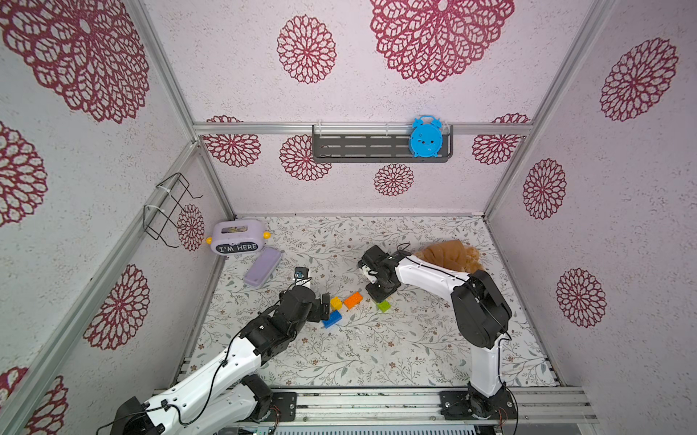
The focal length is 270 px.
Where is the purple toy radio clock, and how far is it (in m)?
(242, 236), 1.040 m
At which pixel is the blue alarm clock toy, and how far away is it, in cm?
(425, 137), 90.4 cm
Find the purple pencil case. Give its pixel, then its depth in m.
(259, 271), 1.011 m
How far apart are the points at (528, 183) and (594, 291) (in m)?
0.447
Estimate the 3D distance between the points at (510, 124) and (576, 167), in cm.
26.8
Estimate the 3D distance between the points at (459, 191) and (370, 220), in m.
0.412
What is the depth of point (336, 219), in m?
1.235
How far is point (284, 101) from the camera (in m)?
0.890
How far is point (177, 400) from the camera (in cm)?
43.4
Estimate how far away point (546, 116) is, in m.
0.900
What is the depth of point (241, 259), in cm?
108.8
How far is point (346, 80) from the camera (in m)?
0.844
